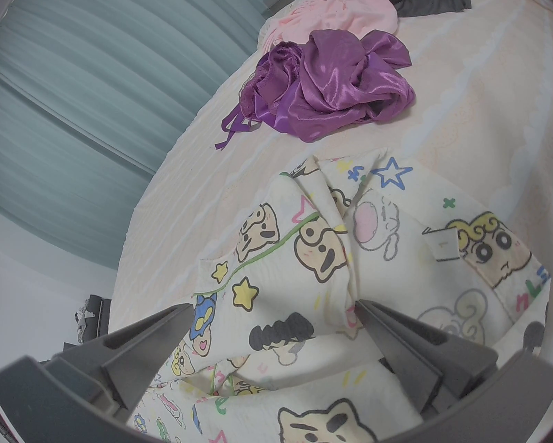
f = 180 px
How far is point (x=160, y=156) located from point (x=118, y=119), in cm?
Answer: 45.5
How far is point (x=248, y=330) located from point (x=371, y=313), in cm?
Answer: 7.9
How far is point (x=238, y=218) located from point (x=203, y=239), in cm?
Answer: 6.7
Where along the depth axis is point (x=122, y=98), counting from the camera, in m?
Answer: 0.858
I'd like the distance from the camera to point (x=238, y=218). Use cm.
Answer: 19.3
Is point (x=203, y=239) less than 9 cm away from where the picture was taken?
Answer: No
